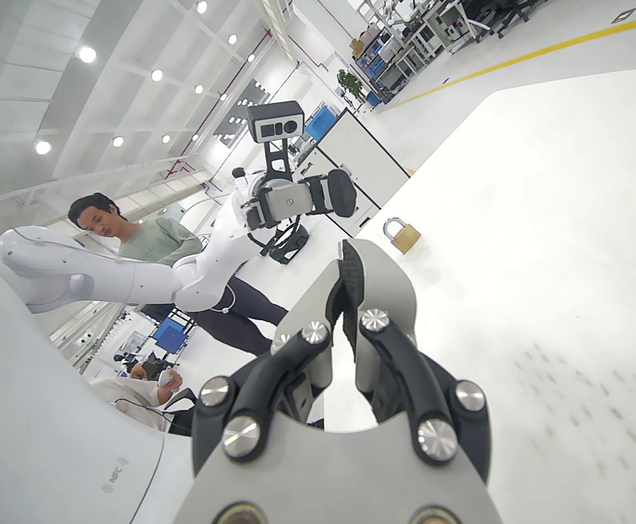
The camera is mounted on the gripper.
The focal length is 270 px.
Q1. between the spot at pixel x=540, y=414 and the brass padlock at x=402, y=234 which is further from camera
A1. The more distant is the brass padlock at x=402, y=234.

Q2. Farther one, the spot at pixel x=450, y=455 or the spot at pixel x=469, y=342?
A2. It would be the spot at pixel x=469, y=342.

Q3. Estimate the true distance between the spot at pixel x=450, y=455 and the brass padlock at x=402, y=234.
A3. Somewhere around 41.2 centimeters.

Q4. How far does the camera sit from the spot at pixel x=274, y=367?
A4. It's about 7.4 centimeters away.

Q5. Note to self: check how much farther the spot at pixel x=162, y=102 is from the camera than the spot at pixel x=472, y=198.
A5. That's about 408.2 centimeters.

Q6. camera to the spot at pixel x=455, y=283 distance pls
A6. Estimated at 30.8 centimeters.

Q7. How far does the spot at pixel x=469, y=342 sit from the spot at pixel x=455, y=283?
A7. Roughly 8.4 centimeters in a straight line.

